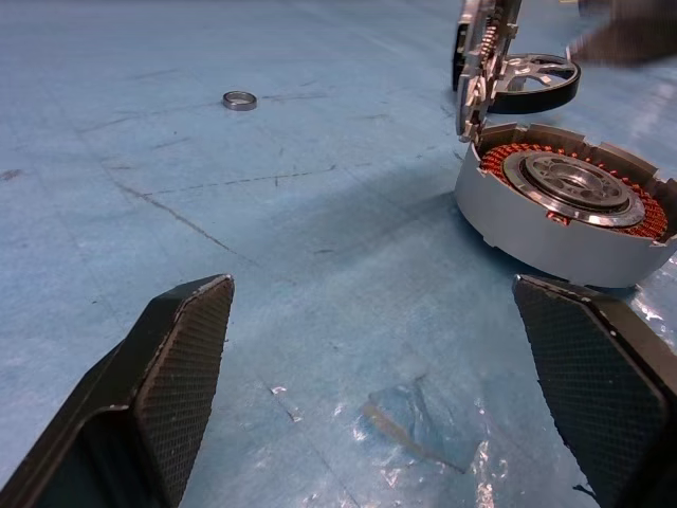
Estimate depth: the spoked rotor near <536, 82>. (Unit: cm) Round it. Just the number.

30

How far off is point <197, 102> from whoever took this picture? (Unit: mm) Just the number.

250

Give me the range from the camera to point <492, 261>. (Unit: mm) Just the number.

177

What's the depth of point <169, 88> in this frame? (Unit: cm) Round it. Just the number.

26

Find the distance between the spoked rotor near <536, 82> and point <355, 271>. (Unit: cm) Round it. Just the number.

24

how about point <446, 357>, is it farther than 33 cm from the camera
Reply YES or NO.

NO

